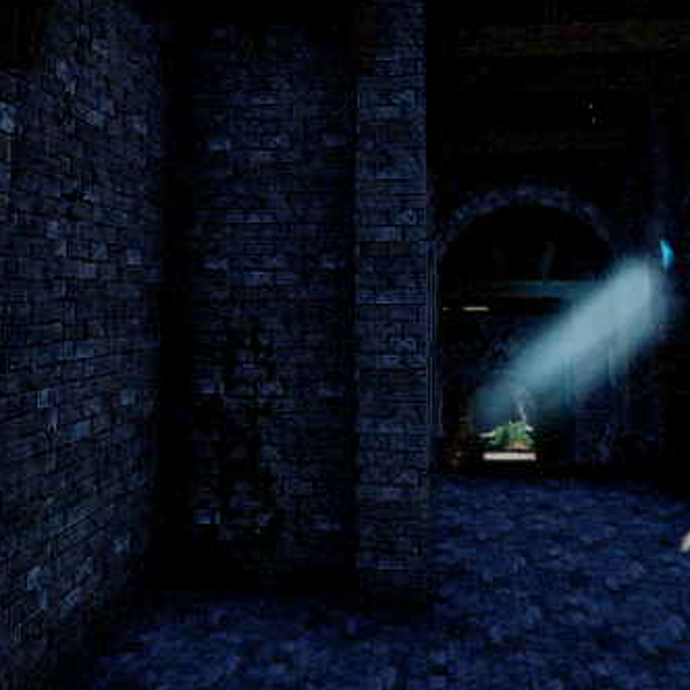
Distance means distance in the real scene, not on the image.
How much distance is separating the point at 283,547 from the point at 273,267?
11.0 ft

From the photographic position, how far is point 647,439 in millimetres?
14884

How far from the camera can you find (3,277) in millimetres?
5307

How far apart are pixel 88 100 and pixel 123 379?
3023 mm

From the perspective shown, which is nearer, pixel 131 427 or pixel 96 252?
pixel 96 252

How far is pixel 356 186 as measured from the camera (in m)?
7.88

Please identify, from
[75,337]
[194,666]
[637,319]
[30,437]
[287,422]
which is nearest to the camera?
[30,437]

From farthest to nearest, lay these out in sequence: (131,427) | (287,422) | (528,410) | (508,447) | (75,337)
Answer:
1. (528,410)
2. (508,447)
3. (287,422)
4. (131,427)
5. (75,337)

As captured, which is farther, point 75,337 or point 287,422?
point 287,422

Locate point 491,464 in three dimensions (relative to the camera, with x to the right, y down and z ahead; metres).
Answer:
(2.95, 2.25, 13.97)

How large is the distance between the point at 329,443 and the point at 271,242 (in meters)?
2.57

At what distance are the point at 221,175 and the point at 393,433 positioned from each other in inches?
152

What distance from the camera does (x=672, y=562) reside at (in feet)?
31.0

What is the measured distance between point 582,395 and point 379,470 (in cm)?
1587

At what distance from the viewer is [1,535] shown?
5.73m

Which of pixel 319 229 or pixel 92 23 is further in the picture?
pixel 319 229

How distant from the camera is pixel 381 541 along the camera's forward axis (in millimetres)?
8086

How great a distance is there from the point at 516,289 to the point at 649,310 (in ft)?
11.0

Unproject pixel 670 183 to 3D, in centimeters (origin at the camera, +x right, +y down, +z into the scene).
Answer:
(640, -322, 1259)

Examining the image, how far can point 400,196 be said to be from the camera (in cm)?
777

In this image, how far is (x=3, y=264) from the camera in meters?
5.29

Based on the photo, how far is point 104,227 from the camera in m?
6.91

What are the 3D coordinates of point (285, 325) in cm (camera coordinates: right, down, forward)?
(-74, -31, 838)
